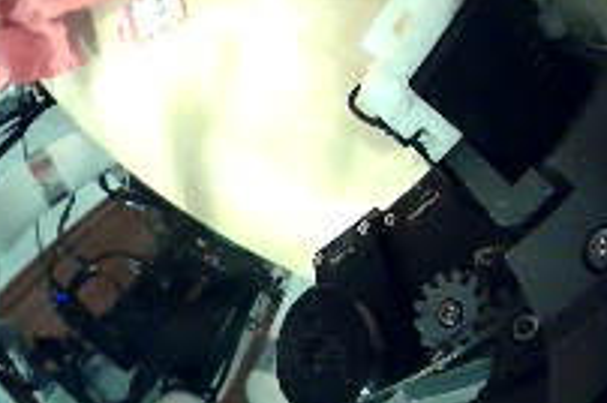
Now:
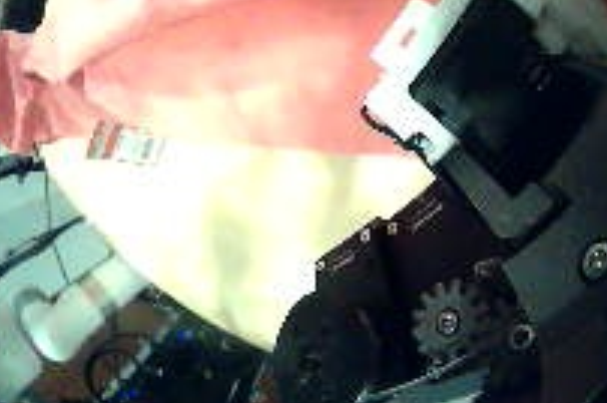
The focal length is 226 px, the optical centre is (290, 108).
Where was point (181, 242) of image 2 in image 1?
[110, 46]
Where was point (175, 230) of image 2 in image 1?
[104, 29]
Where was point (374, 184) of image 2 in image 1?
out of view
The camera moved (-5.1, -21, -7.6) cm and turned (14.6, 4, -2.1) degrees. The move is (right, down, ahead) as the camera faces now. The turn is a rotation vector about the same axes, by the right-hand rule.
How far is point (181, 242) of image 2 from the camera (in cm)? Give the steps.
In image 1: (110, 46)
Lens distortion: too large to triangulate
Depth ≈ 26.8 cm
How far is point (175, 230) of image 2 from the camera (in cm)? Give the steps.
In image 1: (104, 29)
Lens distortion: too large to triangulate
Depth ≈ 26.7 cm
